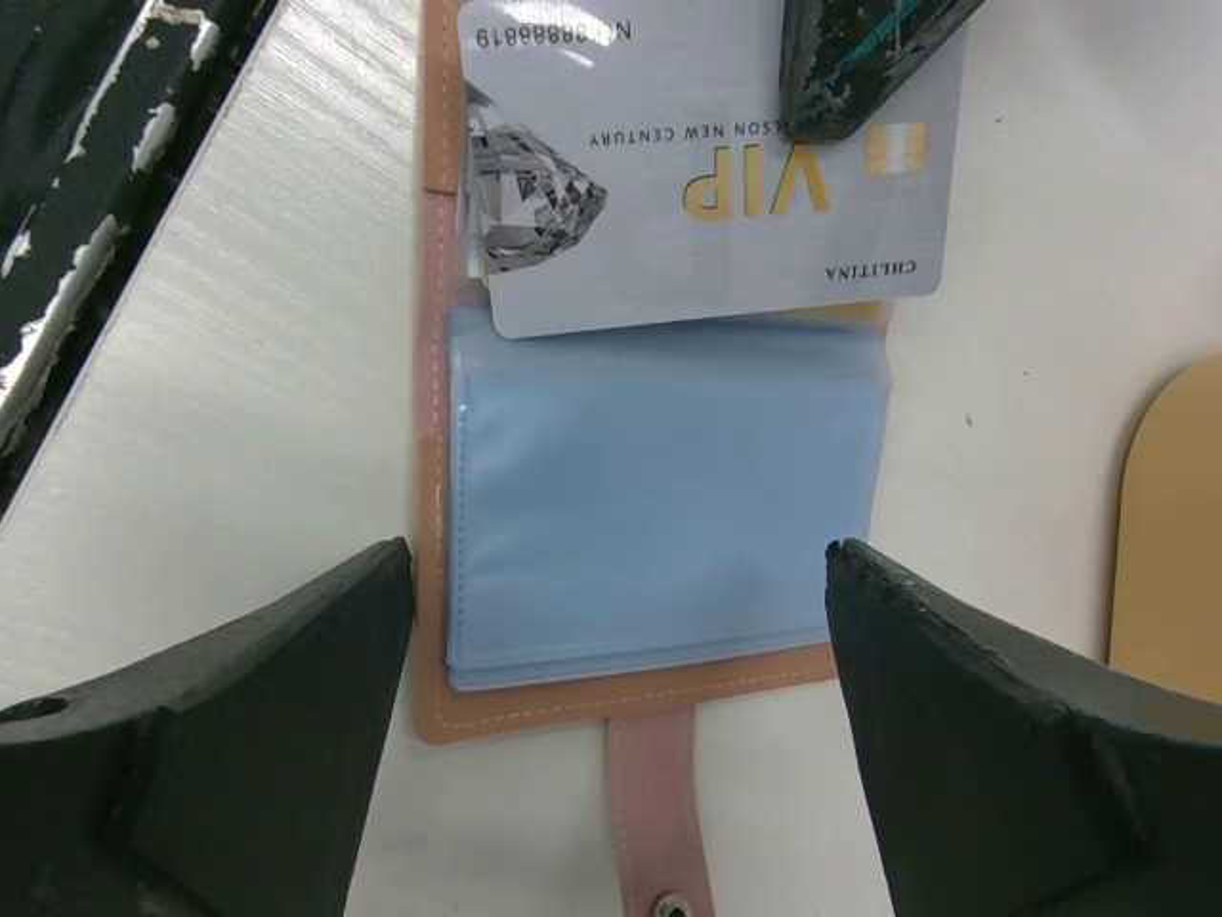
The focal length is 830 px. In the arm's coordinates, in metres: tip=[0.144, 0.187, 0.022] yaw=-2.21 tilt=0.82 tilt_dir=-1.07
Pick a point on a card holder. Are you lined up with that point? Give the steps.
Card holder: at (669, 447)
Going straight down, the gripper lands at: (591, 541)
Offset right in the picture ≈ 0.016 m
Offset up in the picture ≈ 0.017 m
Picture right, in the arm's axes = (cos(yaw), sin(yaw)) = (cos(-2.21), sin(-2.21)) = (-0.597, -0.803)
Picture up, in the arm's axes = (-sin(yaw), cos(yaw)) = (0.803, -0.597)
Move = offset right × picture right + offset up × picture up = 0.016 × (-0.597, -0.803) + 0.017 × (0.803, -0.597) = (0.004, -0.023) m
Goal = tip + move = (0.144, 0.187) + (0.004, -0.023) = (0.148, 0.164) m
Length of the move = √(0.004² + (-0.023)²) = 0.023 m
Lined up (within 0.02 m)? 0.023 ≥ 0.02, so no
